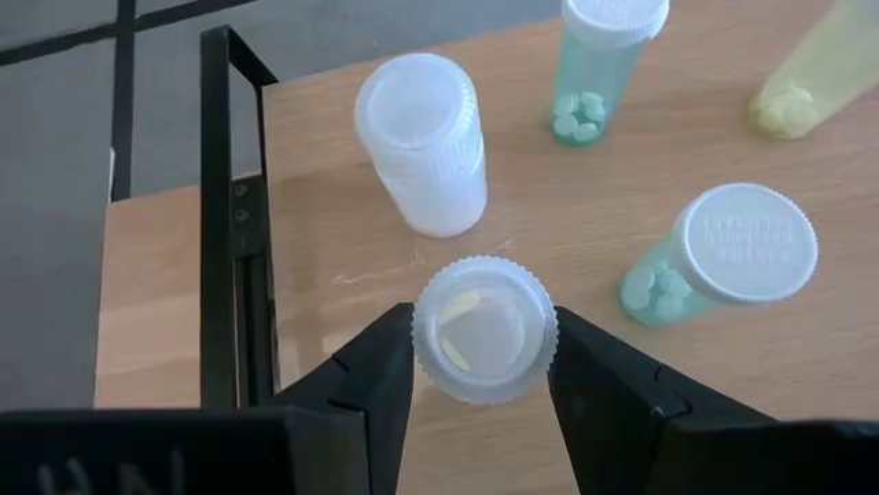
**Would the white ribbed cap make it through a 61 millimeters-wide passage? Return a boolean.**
True

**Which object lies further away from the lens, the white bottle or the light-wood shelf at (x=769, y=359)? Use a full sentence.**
Of the white bottle and the light-wood shelf, the more distant from the viewpoint is the light-wood shelf.

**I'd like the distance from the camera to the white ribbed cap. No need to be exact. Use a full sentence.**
From where the picture was taken, the white ribbed cap is about 95 millimeters away.

